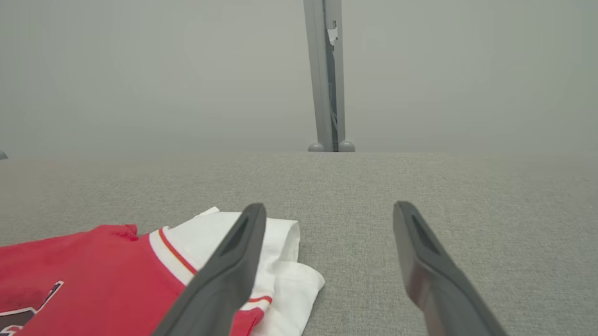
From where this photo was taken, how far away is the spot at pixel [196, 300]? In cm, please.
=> Close to 6.9 centimetres.
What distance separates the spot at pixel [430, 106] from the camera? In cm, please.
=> Close to 67.6 centimetres.
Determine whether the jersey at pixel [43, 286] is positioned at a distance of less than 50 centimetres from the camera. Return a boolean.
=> True
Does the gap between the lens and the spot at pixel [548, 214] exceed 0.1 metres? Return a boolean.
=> True
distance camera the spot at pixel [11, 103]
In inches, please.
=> 34.8 inches.
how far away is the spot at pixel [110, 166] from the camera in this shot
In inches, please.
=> Depth: 19.3 inches.
